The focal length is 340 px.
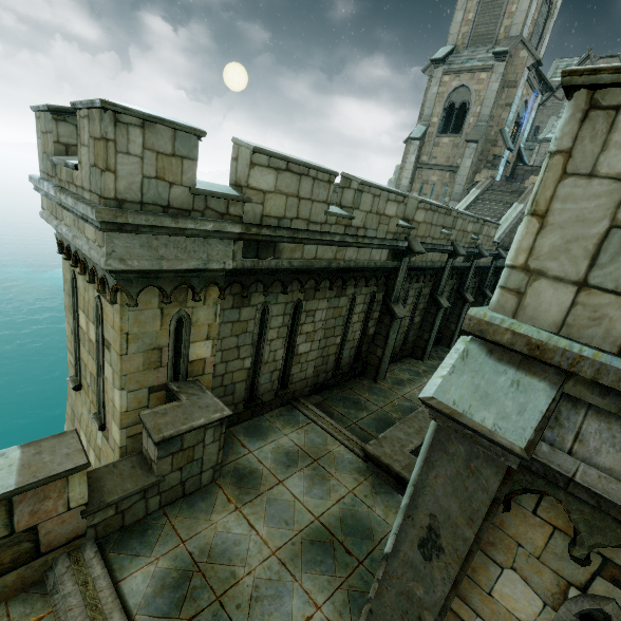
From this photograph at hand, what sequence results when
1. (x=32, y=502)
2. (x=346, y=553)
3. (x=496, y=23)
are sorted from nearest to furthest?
(x=32, y=502) → (x=346, y=553) → (x=496, y=23)

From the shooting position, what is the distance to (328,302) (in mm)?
8906

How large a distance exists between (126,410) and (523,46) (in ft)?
92.2

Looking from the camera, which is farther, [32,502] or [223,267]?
[223,267]

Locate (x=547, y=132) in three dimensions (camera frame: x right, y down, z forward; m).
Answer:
(30.41, -22.79, 43.24)

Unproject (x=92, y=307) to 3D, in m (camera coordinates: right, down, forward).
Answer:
(-3.99, -0.04, 6.29)

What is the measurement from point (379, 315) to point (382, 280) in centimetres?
121

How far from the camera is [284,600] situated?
183 inches

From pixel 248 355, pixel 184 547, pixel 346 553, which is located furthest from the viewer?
pixel 248 355

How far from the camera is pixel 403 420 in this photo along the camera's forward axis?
8.33 meters

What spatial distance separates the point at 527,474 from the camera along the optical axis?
240 centimetres

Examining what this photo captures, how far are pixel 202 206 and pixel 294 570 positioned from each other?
5788 mm

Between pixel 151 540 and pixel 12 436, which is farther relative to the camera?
pixel 12 436

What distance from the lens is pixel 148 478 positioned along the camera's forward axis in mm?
5293

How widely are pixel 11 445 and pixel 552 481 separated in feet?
198

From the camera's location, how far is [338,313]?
9.38m

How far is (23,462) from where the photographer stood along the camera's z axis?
13.7ft

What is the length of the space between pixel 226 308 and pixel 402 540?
16.1 ft

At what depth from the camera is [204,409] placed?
5844 millimetres

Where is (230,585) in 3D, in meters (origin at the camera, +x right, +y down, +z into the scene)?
(-1.13, 3.90, 4.72)

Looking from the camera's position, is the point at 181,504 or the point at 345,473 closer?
the point at 181,504

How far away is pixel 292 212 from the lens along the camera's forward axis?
6670 millimetres

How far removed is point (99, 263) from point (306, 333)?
501cm
